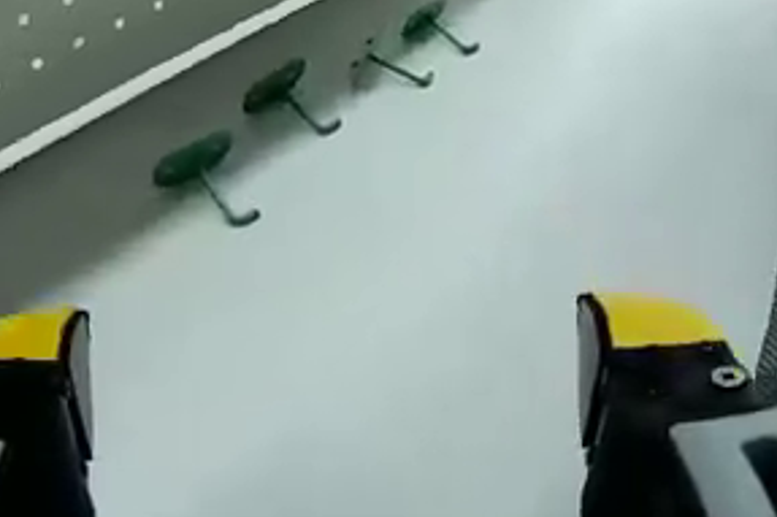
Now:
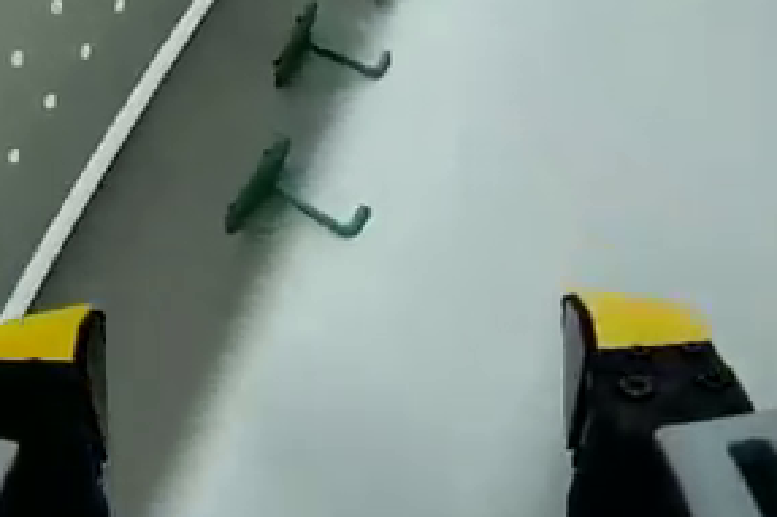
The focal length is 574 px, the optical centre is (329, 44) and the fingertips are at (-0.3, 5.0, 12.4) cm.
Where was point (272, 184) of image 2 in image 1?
[201, 170]
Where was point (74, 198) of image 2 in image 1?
[34, 138]
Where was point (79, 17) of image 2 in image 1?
[82, 16]
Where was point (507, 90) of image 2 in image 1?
[421, 180]
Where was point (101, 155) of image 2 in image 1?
[71, 118]
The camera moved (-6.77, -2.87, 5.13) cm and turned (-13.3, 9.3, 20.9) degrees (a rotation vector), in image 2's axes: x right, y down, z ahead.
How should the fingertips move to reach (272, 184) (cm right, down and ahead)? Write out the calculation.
Same point in image 1: (201, 170)
Lens distortion: small
Corrected for the turn = (201, 170) rotated by (13.3, -9.3, -20.9) degrees = (137, 94)
Shift in x = 137 − 272 = -135 px
Pixels from centre = 137 − 329 = -192 px
Depth = (focal length × move right − pixels from centre × move ahead) ÷ shift = (574 × (-6.77) − (-192) × 5.13) ÷ (-135) = (-3885.98 − (-984.96)) ÷ (-135) = -2901.02 ÷ (-135) = 21.5 cm
Right of the camera ≈ -2.2 cm
Down from the camera ≈ 5.4 cm
Offset = (right, down, depth) − fingertips = (-2.2, 5.4, 21.5) − (-0.3, 5.0, 12.4) = (-1.9, 0.4, 9.1) cm
Would the fingertips close on that exact spot? no
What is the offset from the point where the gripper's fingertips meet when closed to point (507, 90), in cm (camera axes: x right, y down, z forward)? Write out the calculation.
Same point in image 1: (421, 180)
Lens distortion: small
Corrected for the turn = (421, 180) rotated by (13.3, -9.3, -20.9) degrees = (345, 22)
Shift in x = 345 − 507 = -162 px
Pixels from centre = 345 − 329 = 16 px
Depth = (focal length × move right − pixels from centre × move ahead) ÷ shift = (574 × (-6.77) − 16 × 5.13) ÷ (-162) = (-3885.98 − 82.08) ÷ (-162) = -3968.06 ÷ (-162) = 24.5 cm
Right of the camera ≈ 7.9 cm
Down from the camera ≈ 2.1 cm
Offset = (right, down, depth) − fingertips = (7.9, 2.1, 24.5) − (-0.3, 5.0, 12.4) = (8.2, -2.9, 12.1) cm
Would the fingertips close on that exact spot? no
